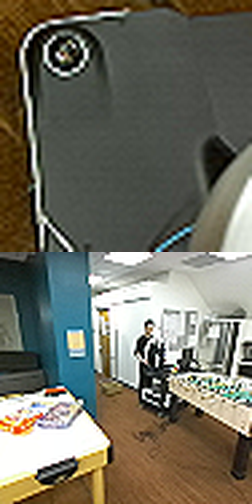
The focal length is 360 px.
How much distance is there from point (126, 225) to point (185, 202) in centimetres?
7.9

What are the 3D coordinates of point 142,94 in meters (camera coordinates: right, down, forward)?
(0.020, -0.041, 0.467)

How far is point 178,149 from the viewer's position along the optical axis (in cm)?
45.7

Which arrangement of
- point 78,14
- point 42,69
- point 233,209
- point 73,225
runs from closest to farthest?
point 233,209, point 73,225, point 42,69, point 78,14

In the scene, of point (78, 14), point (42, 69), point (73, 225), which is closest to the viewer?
point (73, 225)

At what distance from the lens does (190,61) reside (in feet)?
1.61

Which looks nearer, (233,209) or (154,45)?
(233,209)

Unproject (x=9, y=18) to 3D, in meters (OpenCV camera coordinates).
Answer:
(-0.238, -0.222, 0.745)

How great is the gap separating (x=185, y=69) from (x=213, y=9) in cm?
40.7

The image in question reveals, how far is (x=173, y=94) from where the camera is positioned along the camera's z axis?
473mm

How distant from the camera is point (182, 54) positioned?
49.0cm

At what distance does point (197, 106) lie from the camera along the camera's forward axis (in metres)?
0.48

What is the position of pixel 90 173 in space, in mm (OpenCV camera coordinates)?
(-43, 58, 436)

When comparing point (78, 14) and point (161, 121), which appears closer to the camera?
point (161, 121)

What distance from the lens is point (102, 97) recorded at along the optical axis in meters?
0.46

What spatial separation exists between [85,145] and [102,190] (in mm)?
57

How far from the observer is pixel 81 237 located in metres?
0.42

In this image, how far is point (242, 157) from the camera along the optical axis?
0.14 m

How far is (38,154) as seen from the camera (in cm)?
43.4

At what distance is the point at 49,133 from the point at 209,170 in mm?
203

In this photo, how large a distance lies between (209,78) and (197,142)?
94 millimetres

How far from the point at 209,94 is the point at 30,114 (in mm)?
235

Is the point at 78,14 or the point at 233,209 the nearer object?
the point at 233,209
